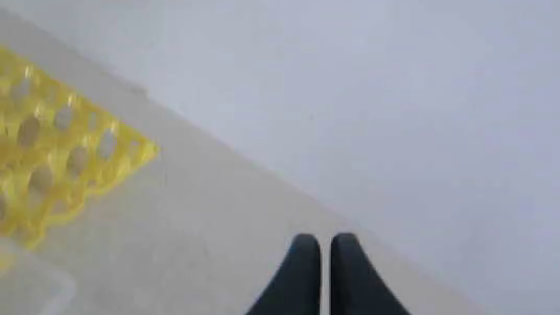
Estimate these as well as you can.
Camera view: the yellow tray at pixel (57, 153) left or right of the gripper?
left
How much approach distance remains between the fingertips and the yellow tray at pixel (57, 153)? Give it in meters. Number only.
0.317
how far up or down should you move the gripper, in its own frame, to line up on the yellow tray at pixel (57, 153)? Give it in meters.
down 0.104
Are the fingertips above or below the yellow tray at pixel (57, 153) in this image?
below
